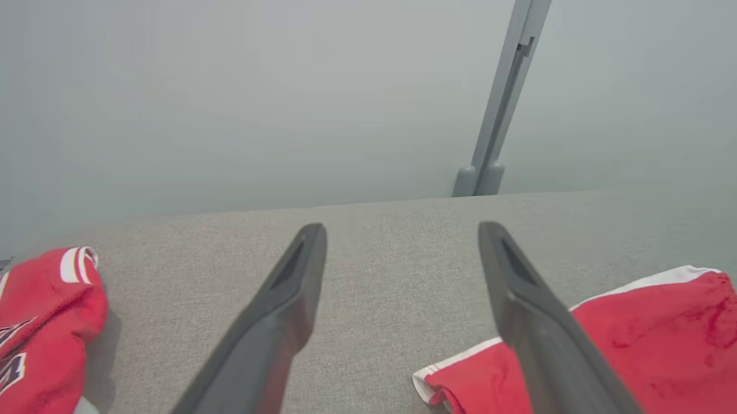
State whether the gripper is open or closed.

The gripper is open.

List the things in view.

Two red-and-white pieces of fabric, a grey surface, a pale grey panel with a metal strip, and two dark gripper fingers are in view.

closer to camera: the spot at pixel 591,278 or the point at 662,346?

point at 662,346

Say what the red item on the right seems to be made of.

Soft fabric

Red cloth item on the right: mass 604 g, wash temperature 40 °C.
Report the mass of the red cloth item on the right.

The red cloth item on the right has a mass of 604 g.

